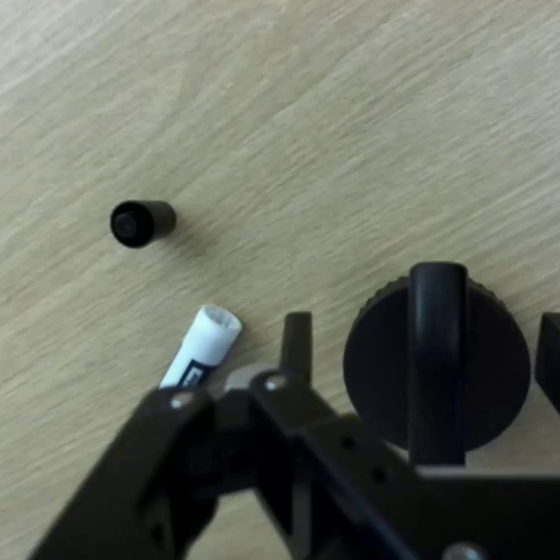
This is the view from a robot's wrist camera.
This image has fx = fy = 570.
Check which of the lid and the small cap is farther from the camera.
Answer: The small cap is the more distant one.
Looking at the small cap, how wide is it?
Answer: It's about 17 mm across.
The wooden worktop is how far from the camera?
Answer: About 228 mm from the camera.
